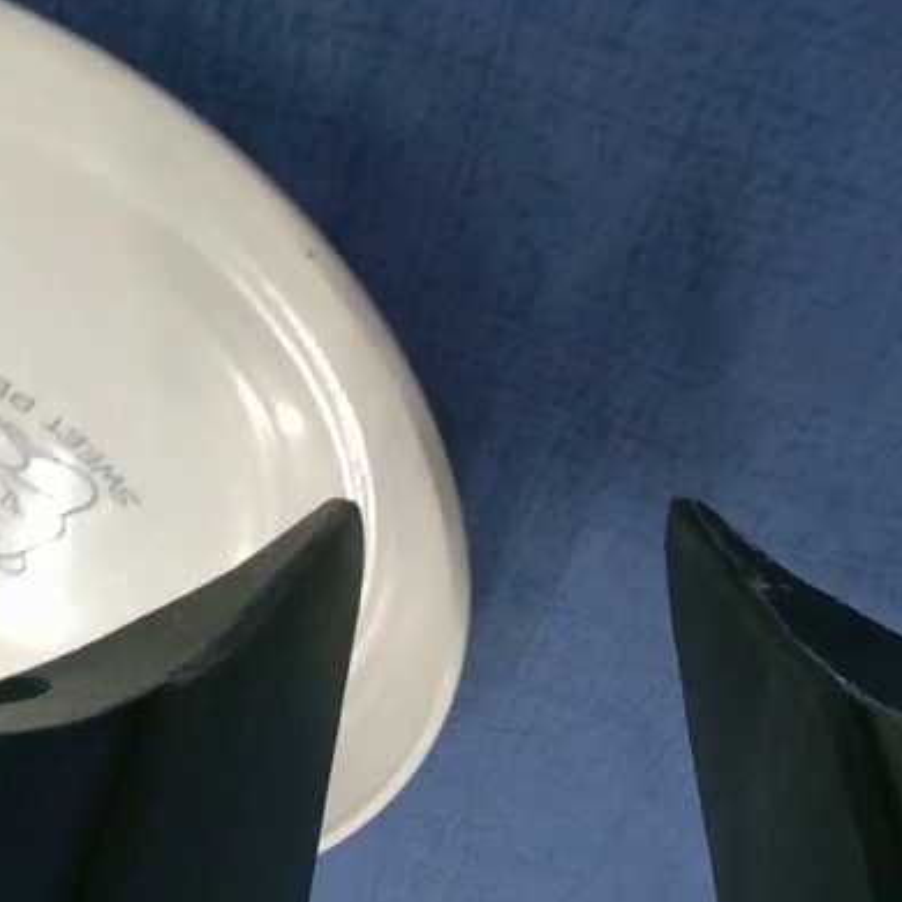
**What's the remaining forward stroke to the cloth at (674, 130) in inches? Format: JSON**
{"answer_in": 1.6}

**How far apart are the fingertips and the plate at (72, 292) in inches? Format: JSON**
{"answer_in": 3.4}

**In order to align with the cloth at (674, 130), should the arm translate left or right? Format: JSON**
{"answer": "right"}

